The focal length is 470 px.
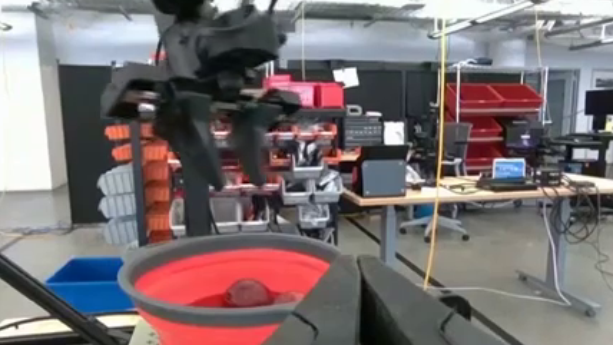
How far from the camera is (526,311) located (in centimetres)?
277.6

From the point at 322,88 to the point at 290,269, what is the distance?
1.980 metres

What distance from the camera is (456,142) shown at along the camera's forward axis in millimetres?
4254

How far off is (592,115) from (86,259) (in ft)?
17.256

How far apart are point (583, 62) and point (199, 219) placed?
246.65 inches

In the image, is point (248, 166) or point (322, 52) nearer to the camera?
point (248, 166)

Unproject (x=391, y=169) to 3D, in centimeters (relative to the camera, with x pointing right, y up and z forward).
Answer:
(44.7, 1.3, 240.5)

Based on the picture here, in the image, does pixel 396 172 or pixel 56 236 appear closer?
pixel 396 172

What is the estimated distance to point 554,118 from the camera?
5.617 metres

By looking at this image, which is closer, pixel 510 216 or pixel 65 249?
pixel 65 249

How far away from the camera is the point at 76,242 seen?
4.144 m

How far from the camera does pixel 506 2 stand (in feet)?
17.488

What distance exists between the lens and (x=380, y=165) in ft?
7.862

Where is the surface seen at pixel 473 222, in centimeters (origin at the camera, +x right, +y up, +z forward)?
(178.4, -53.8, 485.6)

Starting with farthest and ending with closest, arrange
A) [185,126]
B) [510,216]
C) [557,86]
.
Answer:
[557,86]
[510,216]
[185,126]

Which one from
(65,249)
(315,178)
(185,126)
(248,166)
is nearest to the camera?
(185,126)

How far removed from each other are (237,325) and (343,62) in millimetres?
5293

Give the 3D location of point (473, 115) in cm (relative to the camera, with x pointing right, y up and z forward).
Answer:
(185.3, 63.3, 509.4)

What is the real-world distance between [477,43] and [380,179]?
3921 millimetres

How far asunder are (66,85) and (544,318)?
4394 mm

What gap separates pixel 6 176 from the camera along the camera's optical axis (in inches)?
195.34

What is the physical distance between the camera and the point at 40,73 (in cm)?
496.5

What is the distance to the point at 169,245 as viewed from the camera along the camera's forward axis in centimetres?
45.9
